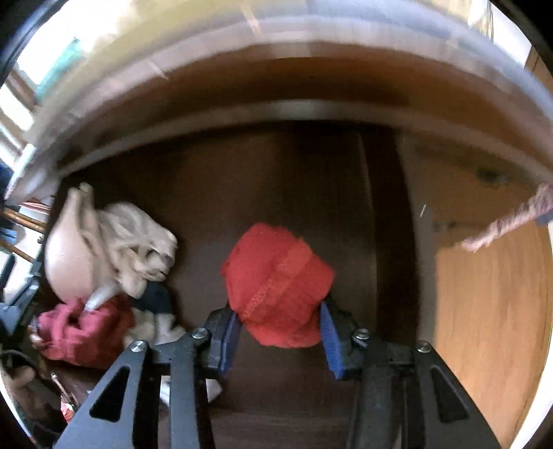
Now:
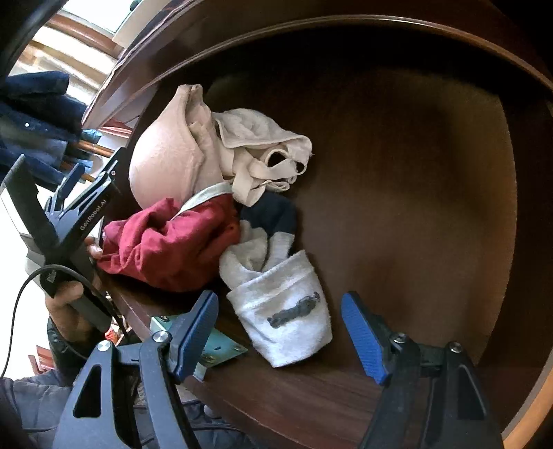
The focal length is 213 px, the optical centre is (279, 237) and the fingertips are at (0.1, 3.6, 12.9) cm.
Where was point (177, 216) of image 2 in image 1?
[86, 313]
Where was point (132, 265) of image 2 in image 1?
[65, 354]
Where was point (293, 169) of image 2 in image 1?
[162, 261]
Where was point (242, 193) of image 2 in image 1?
[129, 287]
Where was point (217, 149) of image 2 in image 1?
[105, 249]
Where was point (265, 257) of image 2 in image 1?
[154, 335]
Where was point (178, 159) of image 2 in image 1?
[79, 262]
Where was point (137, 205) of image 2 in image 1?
[56, 297]
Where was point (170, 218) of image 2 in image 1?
[82, 314]
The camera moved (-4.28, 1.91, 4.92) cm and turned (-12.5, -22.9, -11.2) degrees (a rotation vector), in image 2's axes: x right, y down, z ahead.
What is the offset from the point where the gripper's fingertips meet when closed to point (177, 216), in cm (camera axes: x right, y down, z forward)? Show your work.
In image 1: (86, 313)
Lens distortion: too large to triangulate
Estimated depth ≈ 13.5 cm
Right of the camera ≈ -7.1 cm
Down from the camera ≈ -1.5 cm
From the fingertips = (right, down, depth) - fingertips = (-7.1, -1.5, 13.5) - (0.1, 3.6, 12.9) = (-7.2, -5.1, 0.6) cm
Would closing now pinch that exact spot? no
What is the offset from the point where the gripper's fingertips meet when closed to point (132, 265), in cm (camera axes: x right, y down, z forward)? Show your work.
In image 1: (65, 354)
Lens distortion: too large to triangulate
Estimated depth ≈ 12.4 cm
Right of the camera ≈ -10.4 cm
Down from the camera ≈ 2.0 cm
From the fingertips = (right, down, depth) - fingertips = (-10.4, 2.0, 12.4) - (0.1, 3.6, 12.9) = (-10.5, -1.6, -0.5) cm
Would closing now pinch that exact spot? no
